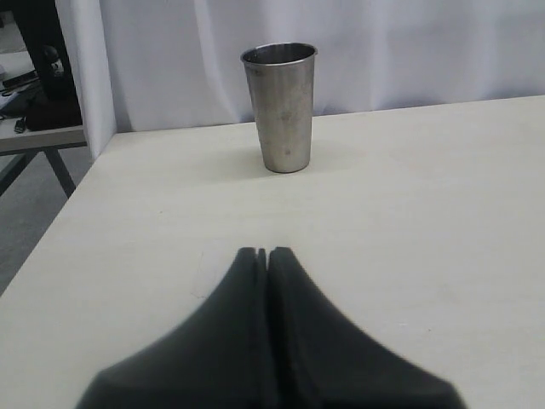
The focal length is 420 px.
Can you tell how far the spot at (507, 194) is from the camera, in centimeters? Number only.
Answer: 45.8
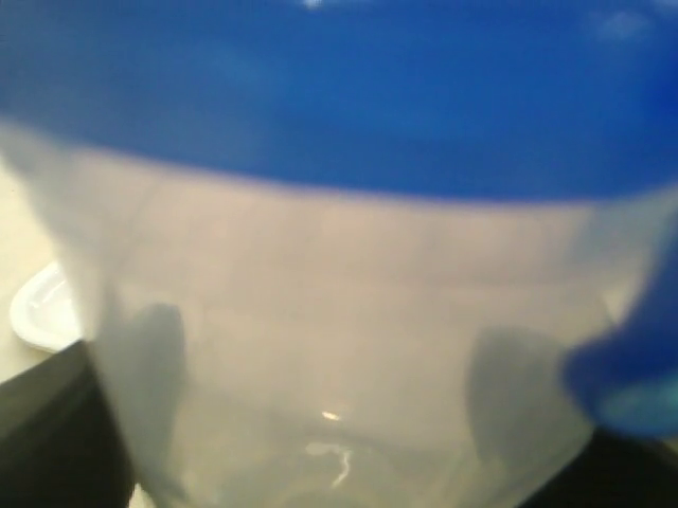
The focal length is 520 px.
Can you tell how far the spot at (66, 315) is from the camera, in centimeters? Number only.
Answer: 24.1
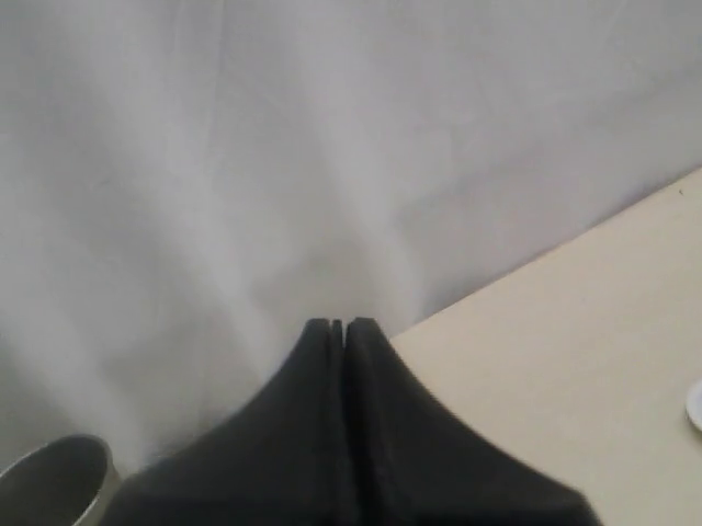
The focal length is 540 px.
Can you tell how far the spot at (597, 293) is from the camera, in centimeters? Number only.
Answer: 55.9
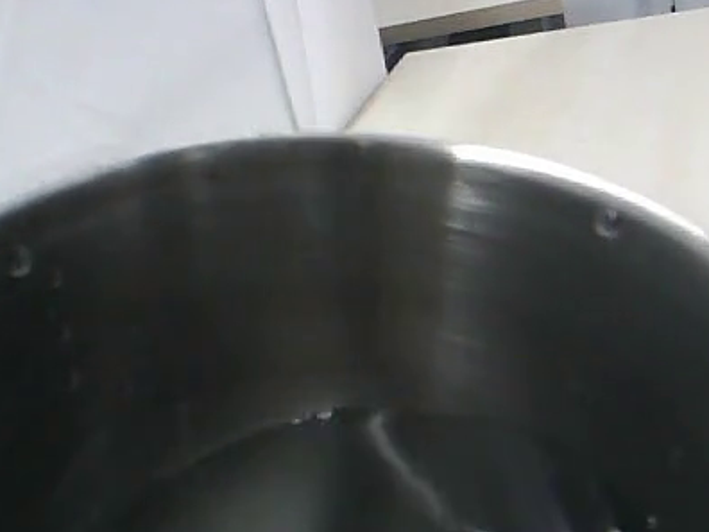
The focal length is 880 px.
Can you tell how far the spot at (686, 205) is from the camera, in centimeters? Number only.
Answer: 55.6
